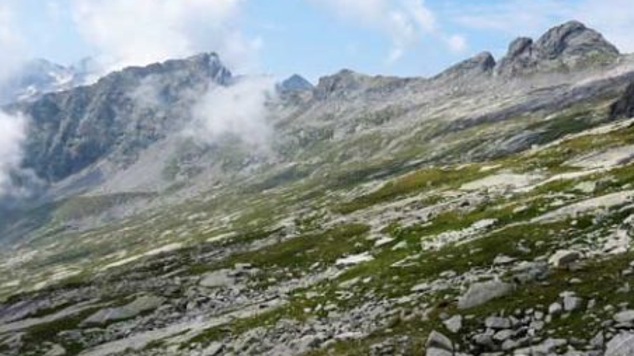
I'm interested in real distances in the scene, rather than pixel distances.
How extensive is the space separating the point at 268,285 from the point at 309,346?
31784mm

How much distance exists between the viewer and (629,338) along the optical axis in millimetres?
21736

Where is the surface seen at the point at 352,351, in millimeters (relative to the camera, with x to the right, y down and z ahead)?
(1593, 7641, 30206)

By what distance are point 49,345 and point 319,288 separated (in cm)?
2705

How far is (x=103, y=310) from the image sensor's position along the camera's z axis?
7358 cm

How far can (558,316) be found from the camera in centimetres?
2758

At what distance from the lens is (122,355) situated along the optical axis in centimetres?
5040

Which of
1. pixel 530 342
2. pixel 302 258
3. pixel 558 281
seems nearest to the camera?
pixel 530 342

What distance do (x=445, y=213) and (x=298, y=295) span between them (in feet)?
89.6

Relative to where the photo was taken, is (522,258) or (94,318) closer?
(522,258)

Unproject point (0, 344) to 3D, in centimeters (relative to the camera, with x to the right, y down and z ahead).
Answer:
(-3141, 1672, 7255)

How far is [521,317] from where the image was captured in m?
28.6

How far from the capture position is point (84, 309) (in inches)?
3135

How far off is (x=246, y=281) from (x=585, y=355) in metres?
51.6

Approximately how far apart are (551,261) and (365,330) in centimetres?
1121

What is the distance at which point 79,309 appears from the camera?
3192 inches

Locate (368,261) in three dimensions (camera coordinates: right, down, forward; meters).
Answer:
(4.57, 7.40, 60.69)

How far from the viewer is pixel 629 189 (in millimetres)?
56492

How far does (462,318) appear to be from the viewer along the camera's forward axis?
2965 cm

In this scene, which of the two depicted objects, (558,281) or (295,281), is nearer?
(558,281)

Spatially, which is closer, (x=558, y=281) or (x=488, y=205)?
(x=558, y=281)

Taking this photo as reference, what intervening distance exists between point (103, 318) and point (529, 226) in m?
42.5

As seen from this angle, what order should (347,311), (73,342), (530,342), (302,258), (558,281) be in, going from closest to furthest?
(530,342) → (558,281) → (347,311) → (73,342) → (302,258)
